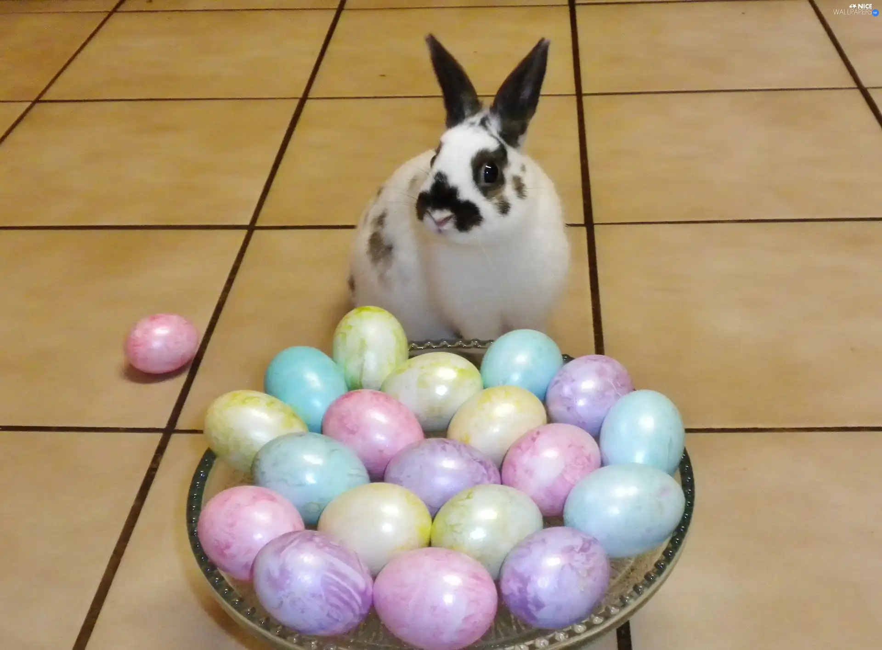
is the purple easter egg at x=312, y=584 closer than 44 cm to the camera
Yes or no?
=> no
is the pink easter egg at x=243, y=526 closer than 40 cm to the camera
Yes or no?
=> no
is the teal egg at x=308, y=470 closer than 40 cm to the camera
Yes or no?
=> no
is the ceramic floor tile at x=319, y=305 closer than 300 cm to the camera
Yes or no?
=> yes
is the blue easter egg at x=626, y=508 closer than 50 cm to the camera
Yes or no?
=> no
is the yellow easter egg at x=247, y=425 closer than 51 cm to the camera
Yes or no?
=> no
